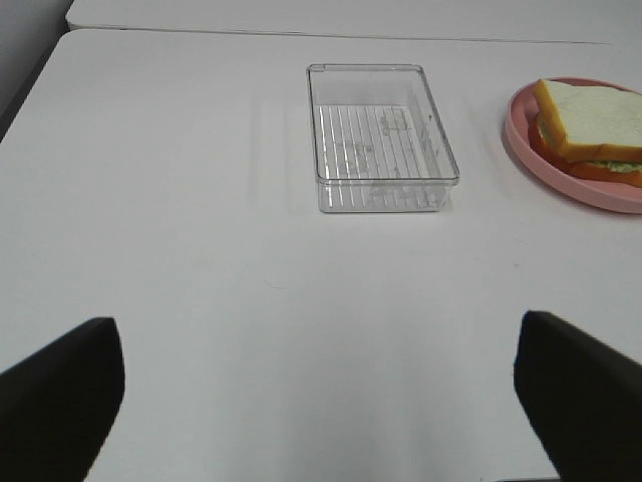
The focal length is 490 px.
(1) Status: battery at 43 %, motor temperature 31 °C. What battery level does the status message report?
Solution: The battery level is reported as 43 %.
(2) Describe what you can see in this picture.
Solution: A pale, mostly empty surface holds a clear or wire-like open container near the top centre. At the right edge, a sandwich sits on a pink plate that is partly out of view. Two dark gripper fingers reach in from the lower left and lower right.
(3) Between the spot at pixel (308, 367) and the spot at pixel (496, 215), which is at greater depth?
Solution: the spot at pixel (496, 215)
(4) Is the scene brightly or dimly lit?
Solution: The scene is brightly and evenly lit.
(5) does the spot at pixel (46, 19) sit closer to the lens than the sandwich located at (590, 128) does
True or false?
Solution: false
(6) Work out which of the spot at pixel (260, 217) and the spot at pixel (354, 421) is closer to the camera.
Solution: the spot at pixel (354, 421)
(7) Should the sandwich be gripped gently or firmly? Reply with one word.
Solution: Gently
